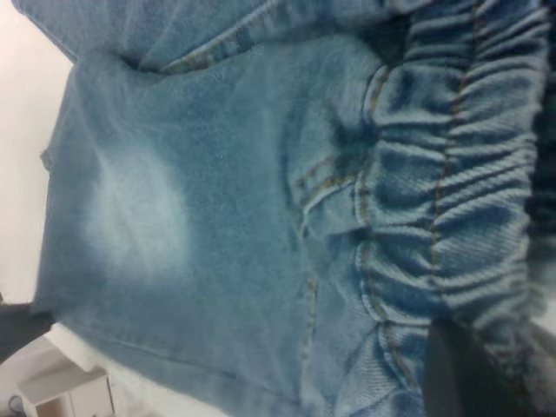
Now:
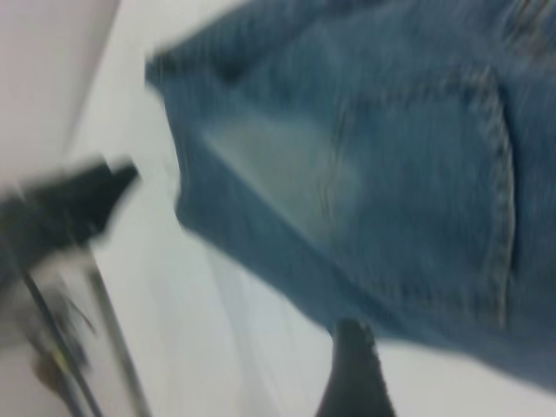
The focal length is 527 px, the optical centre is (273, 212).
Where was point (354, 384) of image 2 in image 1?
on the gripper
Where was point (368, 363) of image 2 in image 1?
on the gripper
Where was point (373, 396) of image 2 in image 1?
on the gripper
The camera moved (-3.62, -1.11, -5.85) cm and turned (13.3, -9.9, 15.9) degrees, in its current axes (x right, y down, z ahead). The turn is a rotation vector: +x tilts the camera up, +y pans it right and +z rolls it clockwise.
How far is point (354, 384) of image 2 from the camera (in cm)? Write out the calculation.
In image 1: it moves with the camera, so can't triangulate
Estimated depth ≈ 9.4 cm
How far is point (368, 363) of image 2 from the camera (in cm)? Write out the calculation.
In image 1: it moves with the camera, so can't triangulate
Estimated depth ≈ 10.3 cm
